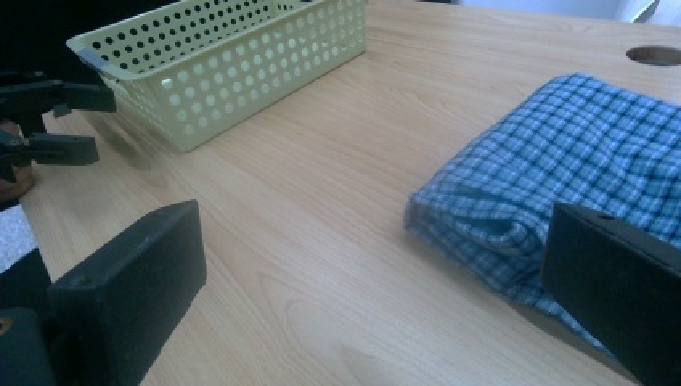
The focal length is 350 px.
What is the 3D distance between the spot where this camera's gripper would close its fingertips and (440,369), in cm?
10.0

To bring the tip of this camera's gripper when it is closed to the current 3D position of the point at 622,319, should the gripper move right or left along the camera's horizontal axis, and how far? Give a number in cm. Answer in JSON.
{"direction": "right", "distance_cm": 4.8}

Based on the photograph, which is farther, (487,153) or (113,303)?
(487,153)

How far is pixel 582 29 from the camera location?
0.410 meters

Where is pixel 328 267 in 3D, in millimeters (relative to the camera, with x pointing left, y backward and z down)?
(6, -215, 46)

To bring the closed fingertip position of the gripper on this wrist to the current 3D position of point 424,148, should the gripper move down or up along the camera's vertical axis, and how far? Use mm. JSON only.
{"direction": "up", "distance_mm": 45}

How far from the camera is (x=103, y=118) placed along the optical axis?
418 millimetres

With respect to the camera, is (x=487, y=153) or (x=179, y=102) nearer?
(x=487, y=153)

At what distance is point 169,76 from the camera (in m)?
0.285

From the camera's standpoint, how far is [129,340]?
6.1 cm

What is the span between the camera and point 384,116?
331mm

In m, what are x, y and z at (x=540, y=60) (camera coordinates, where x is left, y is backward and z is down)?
(-0.215, -0.370, -0.143)

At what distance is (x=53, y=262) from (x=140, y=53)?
29.5cm

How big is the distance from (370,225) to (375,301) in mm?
56

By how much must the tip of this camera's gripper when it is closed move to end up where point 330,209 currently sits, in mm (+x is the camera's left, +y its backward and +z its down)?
(15, -139, 3)

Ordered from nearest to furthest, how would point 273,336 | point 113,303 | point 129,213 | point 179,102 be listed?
point 113,303 < point 273,336 < point 129,213 < point 179,102

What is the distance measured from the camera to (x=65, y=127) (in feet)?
1.358

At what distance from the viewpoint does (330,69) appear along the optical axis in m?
0.416

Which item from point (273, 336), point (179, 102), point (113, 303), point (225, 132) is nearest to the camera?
point (113, 303)

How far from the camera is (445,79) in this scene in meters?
0.368

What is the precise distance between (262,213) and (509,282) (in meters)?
0.169

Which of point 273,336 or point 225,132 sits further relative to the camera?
point 225,132

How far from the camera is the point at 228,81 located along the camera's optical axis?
0.327m

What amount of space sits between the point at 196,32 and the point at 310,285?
0.424 meters

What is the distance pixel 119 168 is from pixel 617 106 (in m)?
0.412

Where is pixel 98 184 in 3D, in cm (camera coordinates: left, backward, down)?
(22.0, -31.7, -0.9)

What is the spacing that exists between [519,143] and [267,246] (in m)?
0.176
